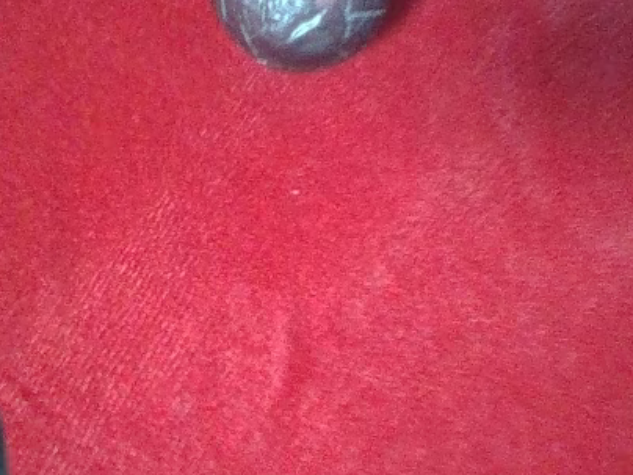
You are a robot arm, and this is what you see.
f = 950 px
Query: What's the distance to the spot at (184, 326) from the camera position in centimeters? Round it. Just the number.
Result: 35
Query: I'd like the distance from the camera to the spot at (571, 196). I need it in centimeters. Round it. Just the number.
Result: 35
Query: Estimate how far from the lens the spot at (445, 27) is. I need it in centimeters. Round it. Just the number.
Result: 35
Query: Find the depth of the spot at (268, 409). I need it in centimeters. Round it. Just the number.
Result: 35
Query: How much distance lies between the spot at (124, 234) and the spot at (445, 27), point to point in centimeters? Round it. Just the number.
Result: 14
